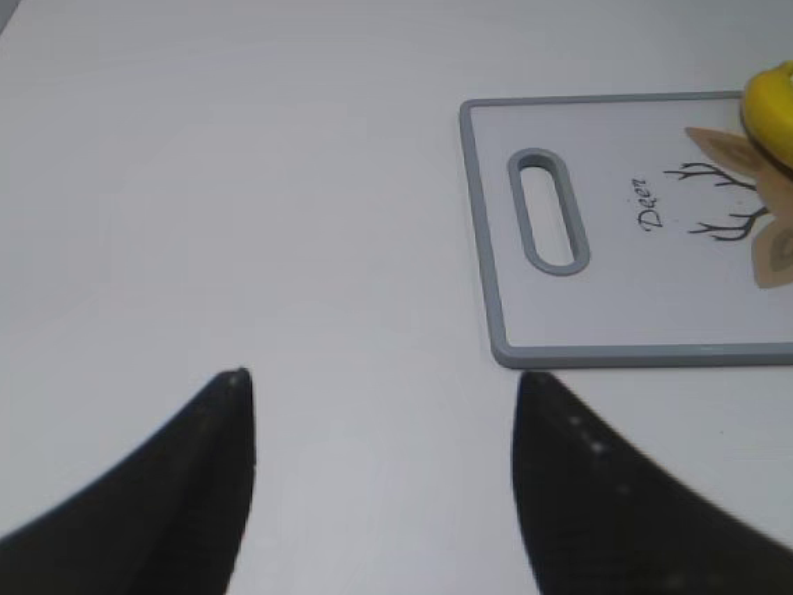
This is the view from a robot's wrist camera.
Operator: Which side border of the image, left or right, has more space between it and the board at x=659, y=284?
Robot: left
Operator: If the banana slid sideways at a constant speed, which way, left or right, would get it out of the photo later?
Robot: left
